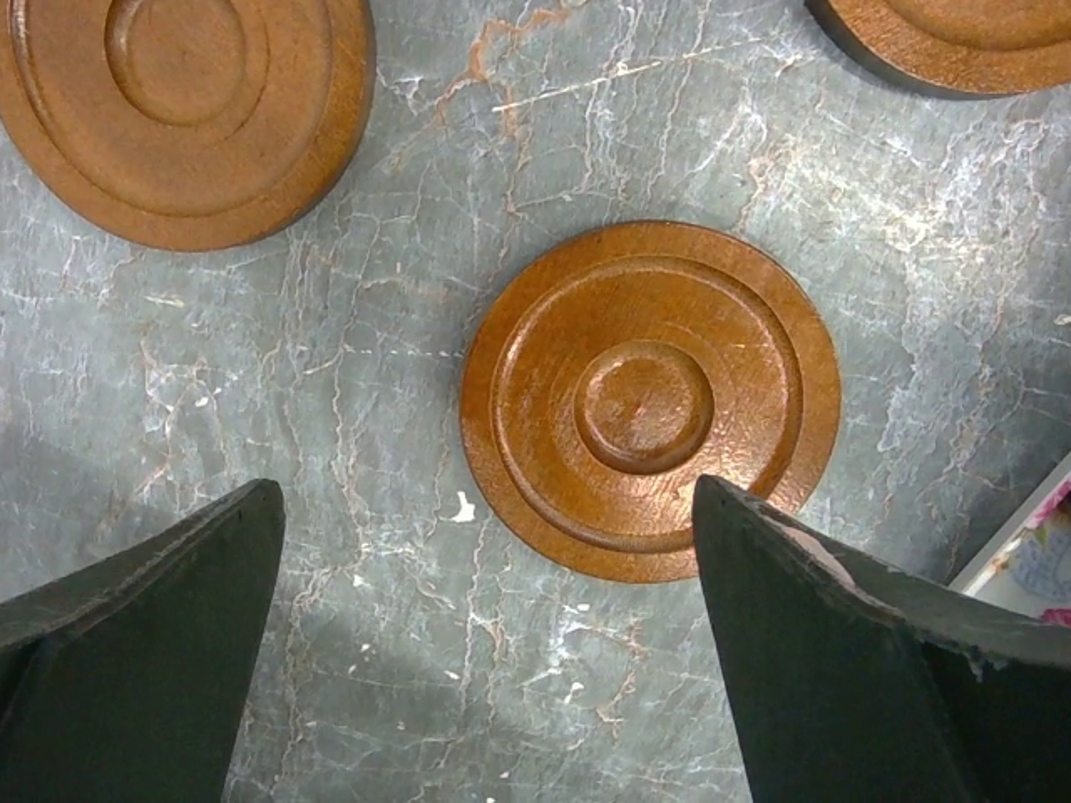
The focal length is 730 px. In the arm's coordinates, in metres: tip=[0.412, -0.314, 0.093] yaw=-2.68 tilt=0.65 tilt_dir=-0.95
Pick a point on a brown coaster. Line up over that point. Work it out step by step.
Brown coaster: at (651, 377)
Going straight down, the gripper lands at: (514, 412)
Offset right in the image: about 0.041 m
Offset up in the image: about 0.010 m
Image right, in the arm's axes = (cos(yaw), sin(yaw)) = (cos(-2.68), sin(-2.68)) = (-0.895, -0.445)
Image up, in the arm's axes = (-sin(yaw), cos(yaw)) = (0.445, -0.895)
Move = offset right * image right + offset up * image up = 0.041 * (-0.895, -0.445) + 0.010 * (0.445, -0.895) = (-0.032, -0.027) m
Goal = tip + move = (0.412, -0.314) + (-0.032, -0.027) = (0.380, -0.341) m
Distance to move = sqrt((-0.032)^2 + (-0.027)^2) = 0.042 m
Already lined up (within 0.02 m)? 0.042 >= 0.02, so no
